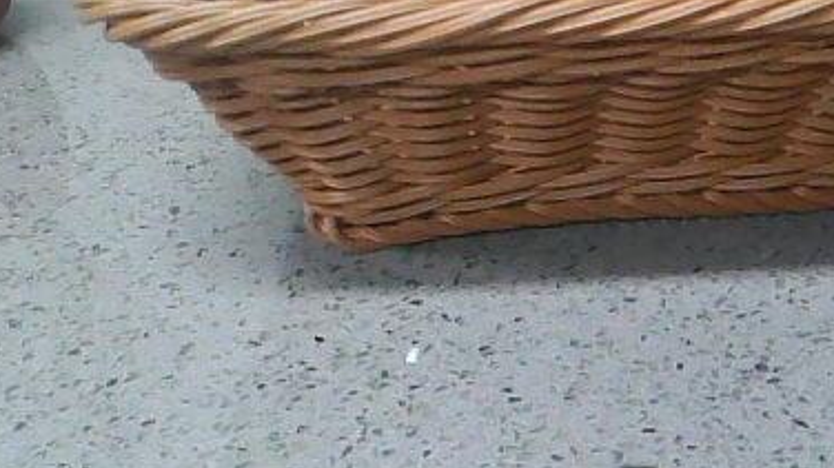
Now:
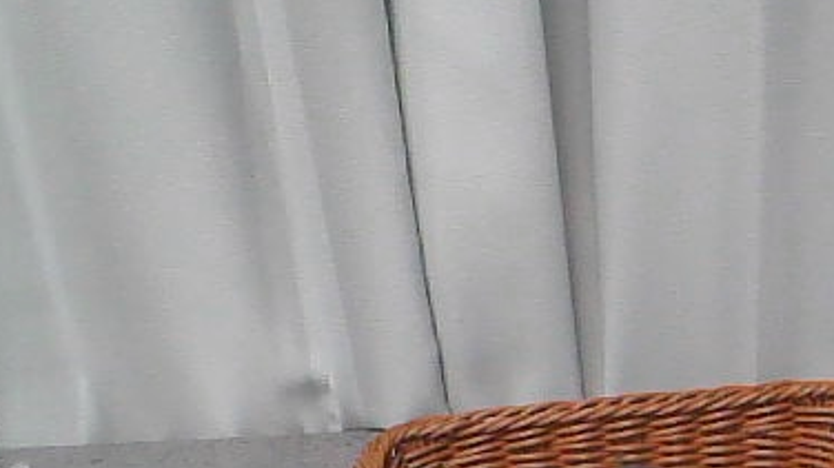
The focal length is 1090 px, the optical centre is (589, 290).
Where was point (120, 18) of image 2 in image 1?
out of view
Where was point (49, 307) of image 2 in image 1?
out of view
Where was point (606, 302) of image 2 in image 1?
out of view
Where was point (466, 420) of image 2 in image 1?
out of view
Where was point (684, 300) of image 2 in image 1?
out of view
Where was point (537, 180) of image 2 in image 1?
out of view
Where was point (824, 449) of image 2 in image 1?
out of view
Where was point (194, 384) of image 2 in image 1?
out of view
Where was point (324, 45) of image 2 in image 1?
out of view
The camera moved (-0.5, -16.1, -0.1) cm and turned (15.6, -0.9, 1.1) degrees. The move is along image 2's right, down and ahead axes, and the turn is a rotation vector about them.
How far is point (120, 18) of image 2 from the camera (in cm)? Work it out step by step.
Same point in image 1: out of view, so can't triangulate
Depth by eye ~ 57.7 cm
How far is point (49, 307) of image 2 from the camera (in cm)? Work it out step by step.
Same point in image 1: out of view, so can't triangulate
Depth by eye ~ 65.4 cm
